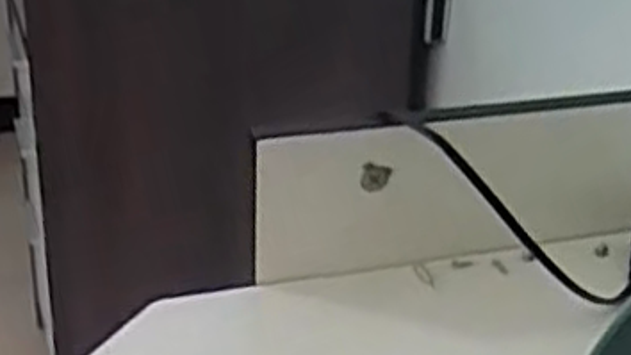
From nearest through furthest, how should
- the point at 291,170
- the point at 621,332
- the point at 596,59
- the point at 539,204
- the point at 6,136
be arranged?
the point at 621,332, the point at 291,170, the point at 539,204, the point at 596,59, the point at 6,136

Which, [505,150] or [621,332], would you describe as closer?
[621,332]

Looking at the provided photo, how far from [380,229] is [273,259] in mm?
65

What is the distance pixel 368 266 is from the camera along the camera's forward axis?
665 mm

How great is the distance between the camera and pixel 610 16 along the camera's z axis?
5.407 ft

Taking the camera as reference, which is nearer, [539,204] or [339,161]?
[339,161]

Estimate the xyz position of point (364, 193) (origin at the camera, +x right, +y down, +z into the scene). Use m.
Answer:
(0.028, 0.009, 0.646)

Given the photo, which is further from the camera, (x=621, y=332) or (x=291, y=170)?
(x=291, y=170)

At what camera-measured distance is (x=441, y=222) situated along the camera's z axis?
66.5cm

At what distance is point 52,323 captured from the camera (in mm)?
1821

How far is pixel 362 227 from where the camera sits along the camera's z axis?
0.655 meters

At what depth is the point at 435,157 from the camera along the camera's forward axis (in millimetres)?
649

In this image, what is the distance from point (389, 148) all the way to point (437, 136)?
3.2 cm

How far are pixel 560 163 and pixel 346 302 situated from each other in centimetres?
15.8

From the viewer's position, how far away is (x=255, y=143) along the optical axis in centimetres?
60.8

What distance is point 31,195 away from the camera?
1.669 meters

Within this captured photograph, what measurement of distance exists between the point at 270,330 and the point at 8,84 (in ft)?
6.507

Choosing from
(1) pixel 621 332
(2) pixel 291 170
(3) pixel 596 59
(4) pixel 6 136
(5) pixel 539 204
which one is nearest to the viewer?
(1) pixel 621 332

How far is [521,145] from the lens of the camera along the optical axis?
2.205 ft

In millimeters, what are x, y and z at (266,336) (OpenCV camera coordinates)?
(-29, 92, 650)

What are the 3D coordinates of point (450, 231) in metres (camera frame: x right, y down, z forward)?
(0.080, 0.032, 0.668)

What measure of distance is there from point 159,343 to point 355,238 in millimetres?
129

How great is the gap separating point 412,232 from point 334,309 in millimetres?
65
